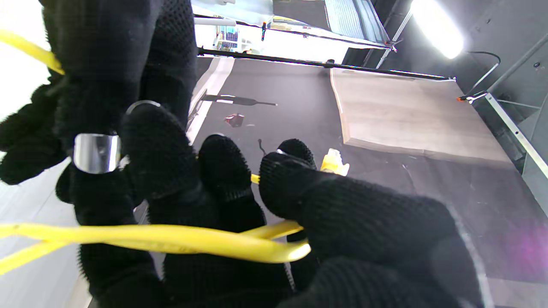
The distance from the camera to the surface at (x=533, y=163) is 1675mm.
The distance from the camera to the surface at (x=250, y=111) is 773mm.
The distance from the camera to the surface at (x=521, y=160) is 1795mm.
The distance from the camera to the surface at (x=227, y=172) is 96mm.
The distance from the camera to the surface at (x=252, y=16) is 1491mm.
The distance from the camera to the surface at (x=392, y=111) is 863mm.
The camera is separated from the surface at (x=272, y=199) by 82mm.
